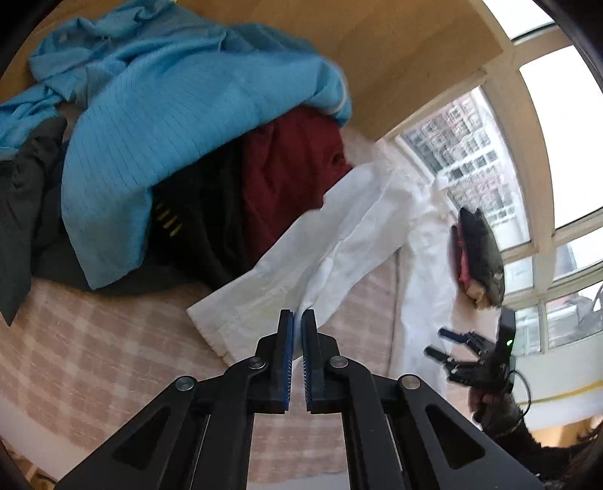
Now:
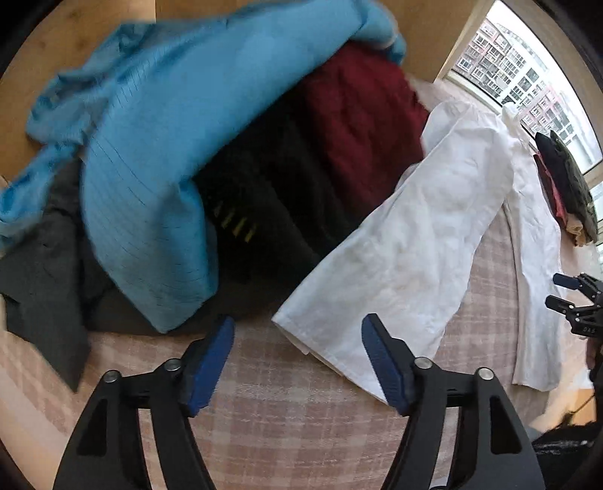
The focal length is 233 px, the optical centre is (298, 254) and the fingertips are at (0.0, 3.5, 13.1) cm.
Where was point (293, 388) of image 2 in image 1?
[181, 358]
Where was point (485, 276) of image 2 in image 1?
[361, 313]
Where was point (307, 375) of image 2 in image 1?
[193, 350]
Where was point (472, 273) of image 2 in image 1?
[349, 307]
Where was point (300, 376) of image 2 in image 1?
[188, 350]
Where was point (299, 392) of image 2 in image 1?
[185, 363]
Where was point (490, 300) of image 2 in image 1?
[362, 333]
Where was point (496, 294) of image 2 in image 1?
[370, 330]
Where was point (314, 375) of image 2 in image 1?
[198, 351]
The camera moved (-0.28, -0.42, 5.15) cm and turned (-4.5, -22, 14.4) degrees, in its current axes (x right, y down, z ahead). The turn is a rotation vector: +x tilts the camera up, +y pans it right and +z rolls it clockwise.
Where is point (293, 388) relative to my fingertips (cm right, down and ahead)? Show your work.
In image 1: (181, 358)
Lens distortion: too large to triangulate
Depth ~ 14.2 cm
Right of the camera ~ -0.4 cm
Down from the camera ~ 9.2 cm
Offset = (right, down, depth) - fingertips = (-0.4, 9.2, 14.2) - (0.0, 3.5, 13.1) = (-0.4, 5.7, 1.1) cm
Between the fingers? no
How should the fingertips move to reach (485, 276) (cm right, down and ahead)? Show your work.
In image 1: (361, 313)
Lens distortion: too large to triangulate
Depth ~ 18.6 cm
Right of the camera ~ 19.7 cm
Down from the camera ~ 2.3 cm
Offset = (right, down, depth) - fingertips = (19.7, 2.3, 18.6) - (0.0, 3.5, 13.1) = (19.7, -1.2, 5.5) cm
Between the fingers? no
